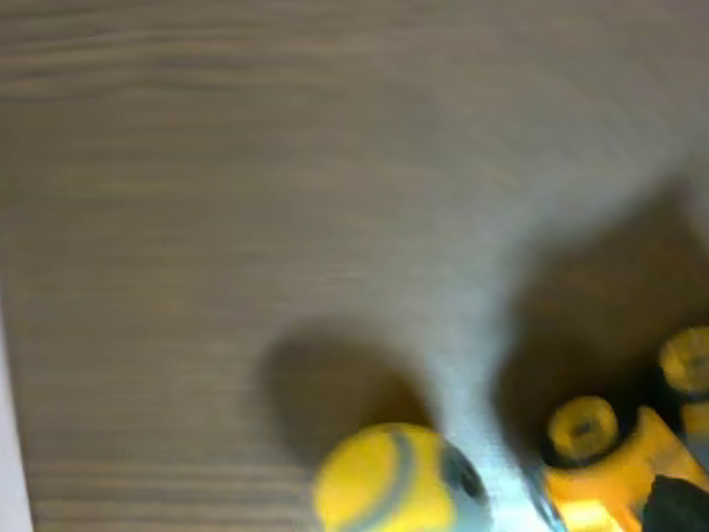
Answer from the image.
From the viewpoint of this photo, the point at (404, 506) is 0.199 metres away.
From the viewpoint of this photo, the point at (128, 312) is 0.226 metres away.
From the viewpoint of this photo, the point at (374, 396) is 0.242 metres away.
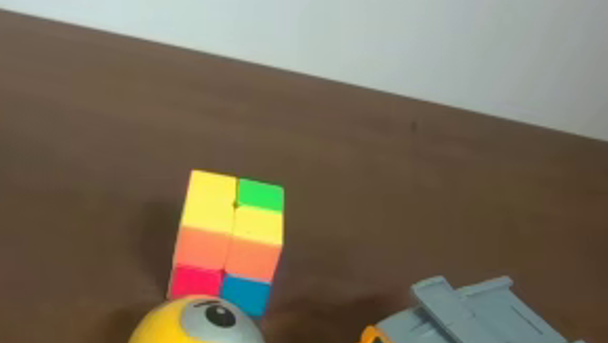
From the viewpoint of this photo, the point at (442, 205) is 0.486 metres away.
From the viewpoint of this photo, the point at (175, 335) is 0.250 metres away.
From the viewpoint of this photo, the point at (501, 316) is 0.294 metres away.
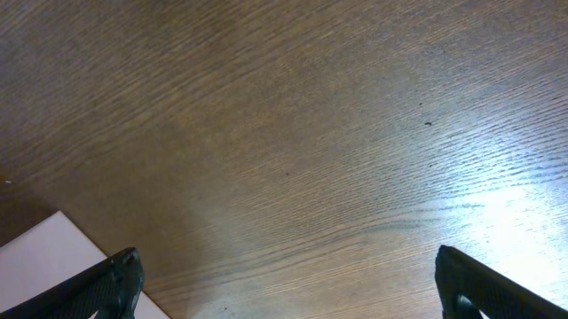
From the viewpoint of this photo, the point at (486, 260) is 0.242 metres away.
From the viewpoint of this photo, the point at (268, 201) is 0.243 metres away.
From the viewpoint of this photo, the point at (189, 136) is 0.227 metres away.
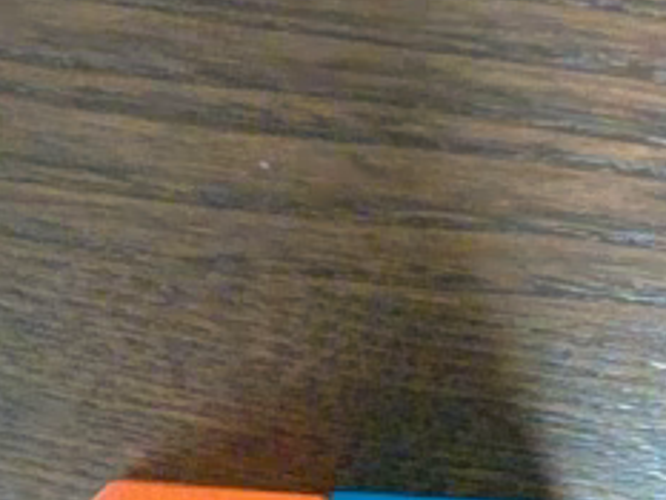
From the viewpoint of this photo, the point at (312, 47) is 0.097 metres away.
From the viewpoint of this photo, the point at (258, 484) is 0.100 metres away.
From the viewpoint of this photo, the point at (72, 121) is 0.097 metres away.
